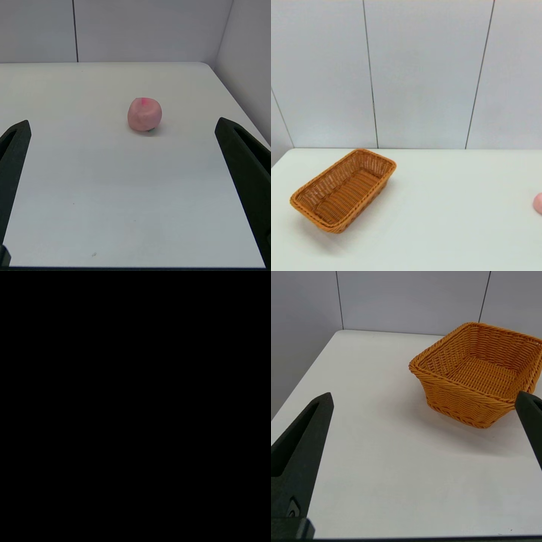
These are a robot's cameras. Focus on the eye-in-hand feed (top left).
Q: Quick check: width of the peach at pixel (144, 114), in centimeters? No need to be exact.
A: 6 centimeters
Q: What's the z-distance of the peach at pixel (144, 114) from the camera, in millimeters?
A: 393 millimeters
